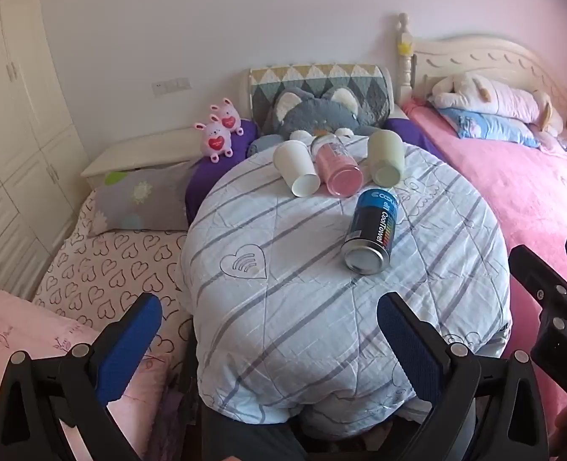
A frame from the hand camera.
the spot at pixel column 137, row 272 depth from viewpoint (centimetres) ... 91
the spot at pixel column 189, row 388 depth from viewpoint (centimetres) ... 61
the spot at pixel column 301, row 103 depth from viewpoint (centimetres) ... 103
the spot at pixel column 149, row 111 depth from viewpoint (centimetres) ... 138
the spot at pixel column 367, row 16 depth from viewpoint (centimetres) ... 93
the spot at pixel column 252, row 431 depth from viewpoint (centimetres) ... 33
